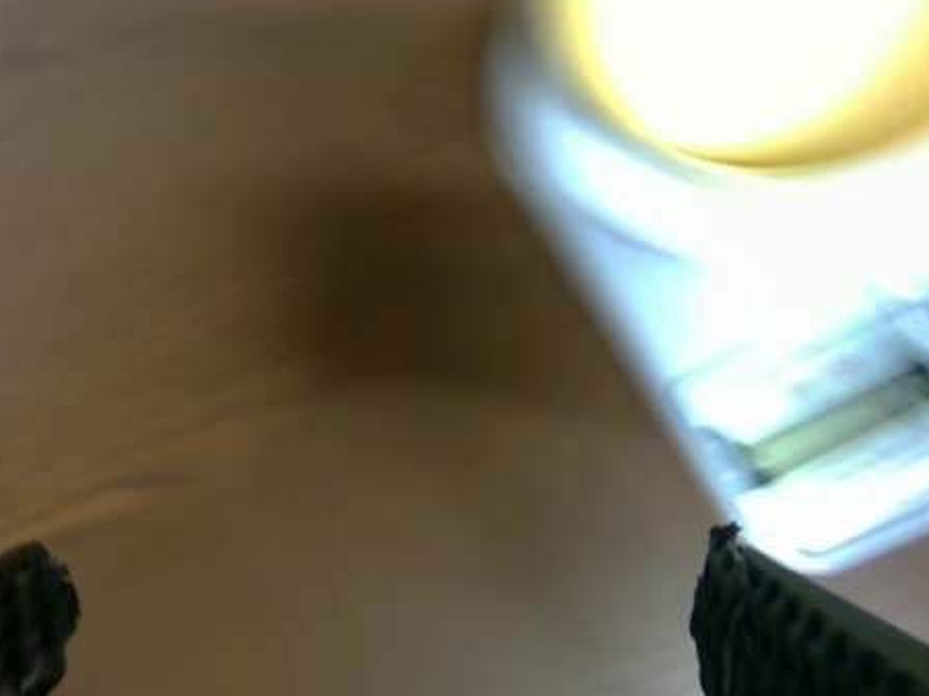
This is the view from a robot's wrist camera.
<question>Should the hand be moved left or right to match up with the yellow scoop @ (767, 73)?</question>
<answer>Right, as far as I can tell.</answer>
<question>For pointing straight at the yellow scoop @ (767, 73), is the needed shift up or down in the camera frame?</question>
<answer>Go up to aim at the yellow scoop @ (767, 73).</answer>
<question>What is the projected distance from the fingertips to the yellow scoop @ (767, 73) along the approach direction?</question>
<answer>Approximately 14.9 centimeters.</answer>
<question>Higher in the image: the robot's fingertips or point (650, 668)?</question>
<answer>The robot's fingertips are higher in the image.</answer>
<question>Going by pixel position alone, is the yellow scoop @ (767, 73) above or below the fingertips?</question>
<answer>In the 2D image, the yellow scoop @ (767, 73) is above the fingertips.</answer>
